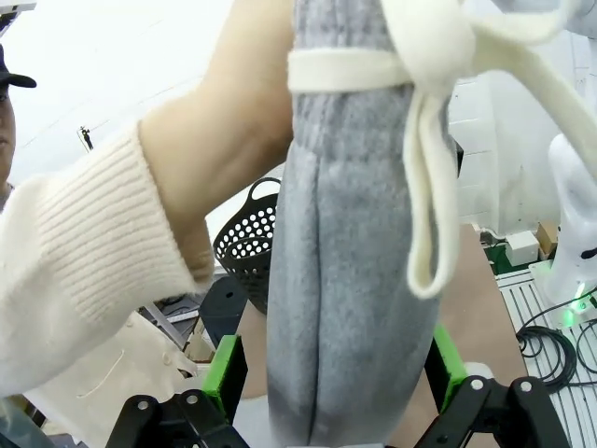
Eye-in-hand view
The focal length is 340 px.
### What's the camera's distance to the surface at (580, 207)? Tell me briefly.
Roughly 51.0 cm.

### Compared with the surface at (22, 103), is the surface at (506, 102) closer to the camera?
yes

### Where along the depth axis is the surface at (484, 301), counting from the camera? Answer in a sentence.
It's roughly 59.7 cm from the lens.

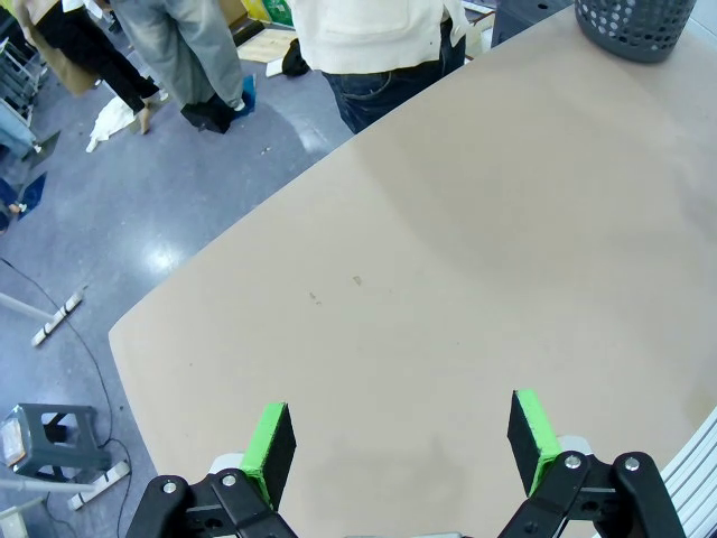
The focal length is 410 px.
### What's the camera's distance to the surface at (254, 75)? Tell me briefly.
Roughly 202.0 cm.

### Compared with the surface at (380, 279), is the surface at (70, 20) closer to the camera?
no

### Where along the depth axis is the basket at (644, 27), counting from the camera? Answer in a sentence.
It's roughly 41.1 cm from the lens.

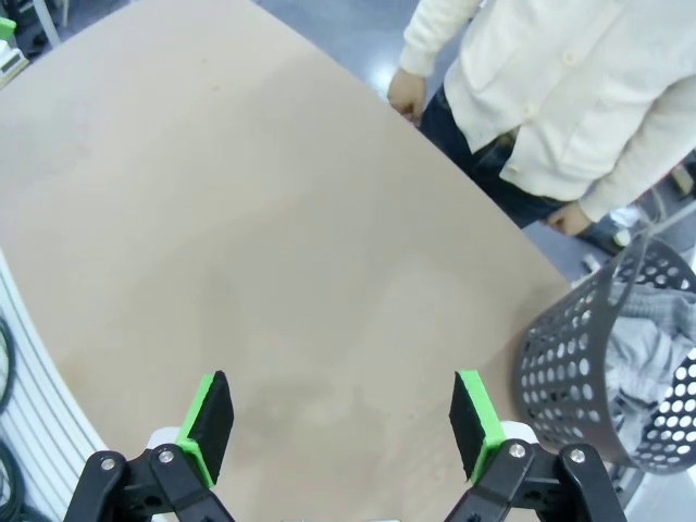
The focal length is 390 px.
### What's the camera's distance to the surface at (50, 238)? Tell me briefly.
Roughly 42.0 cm.

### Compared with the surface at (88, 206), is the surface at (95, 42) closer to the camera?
no

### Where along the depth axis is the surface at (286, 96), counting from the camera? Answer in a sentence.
It's roughly 54.0 cm from the lens.

